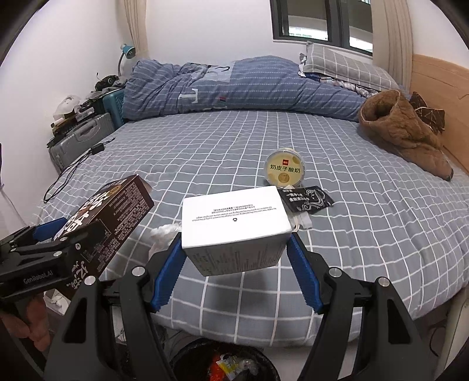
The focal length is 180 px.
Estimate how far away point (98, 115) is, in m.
0.83
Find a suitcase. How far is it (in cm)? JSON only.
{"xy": [91, 131], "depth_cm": 74.9}
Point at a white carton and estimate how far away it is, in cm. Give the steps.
Pixel: (238, 230)
Edge pixels: (181, 239), (289, 224)
Apparent size = sqrt((289 - 181)**2 + (239 - 224)**2) = 109 px
Real size ~ 6.6 cm
Depth = focal length * real size / apparent size = 180 * 6.6 / 109 = 10.9 cm
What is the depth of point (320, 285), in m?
0.06
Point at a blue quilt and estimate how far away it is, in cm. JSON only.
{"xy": [267, 82], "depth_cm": 78.3}
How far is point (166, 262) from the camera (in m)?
0.08
